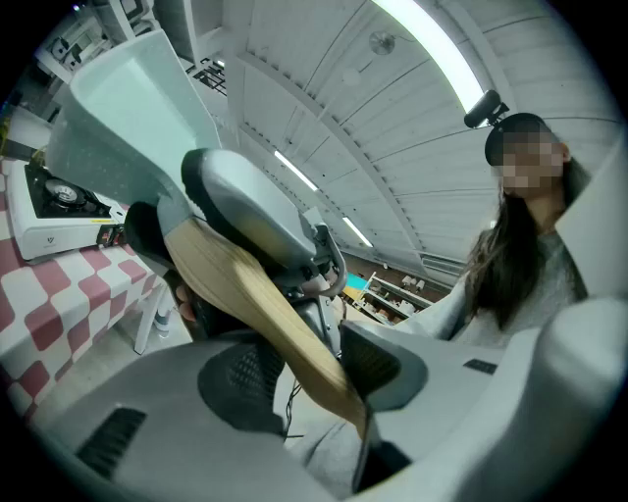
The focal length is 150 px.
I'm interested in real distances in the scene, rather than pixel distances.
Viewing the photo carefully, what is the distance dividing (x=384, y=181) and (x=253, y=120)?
10.905 feet

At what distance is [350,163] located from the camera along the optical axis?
2371mm

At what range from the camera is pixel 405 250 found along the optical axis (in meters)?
3.67

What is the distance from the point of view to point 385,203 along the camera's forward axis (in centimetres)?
256.3

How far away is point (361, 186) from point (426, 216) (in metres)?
1.35

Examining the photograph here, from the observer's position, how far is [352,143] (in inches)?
75.82

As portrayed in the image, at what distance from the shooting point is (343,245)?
536.8 centimetres

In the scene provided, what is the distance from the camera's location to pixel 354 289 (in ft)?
14.64

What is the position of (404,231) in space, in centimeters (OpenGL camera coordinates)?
(195.3, 42.5, -286.4)

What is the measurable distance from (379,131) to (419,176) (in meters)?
0.83

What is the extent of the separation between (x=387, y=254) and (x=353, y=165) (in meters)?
3.01

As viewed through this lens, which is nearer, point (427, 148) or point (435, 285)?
point (427, 148)

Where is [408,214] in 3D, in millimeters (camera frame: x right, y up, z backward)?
(1852, 730, -2549)

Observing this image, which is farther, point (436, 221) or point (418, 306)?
point (418, 306)

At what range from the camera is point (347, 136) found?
73.53 inches

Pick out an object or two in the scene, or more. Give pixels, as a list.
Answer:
- stove [49, 211]

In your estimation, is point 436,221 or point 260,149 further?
point 260,149

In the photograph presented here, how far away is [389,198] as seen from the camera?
2.44m
